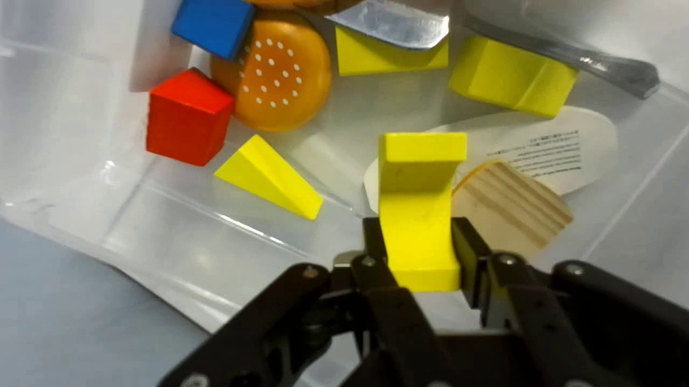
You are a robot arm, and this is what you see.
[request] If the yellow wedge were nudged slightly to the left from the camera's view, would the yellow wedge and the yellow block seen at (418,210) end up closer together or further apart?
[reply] further apart
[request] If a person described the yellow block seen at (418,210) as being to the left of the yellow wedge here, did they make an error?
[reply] yes
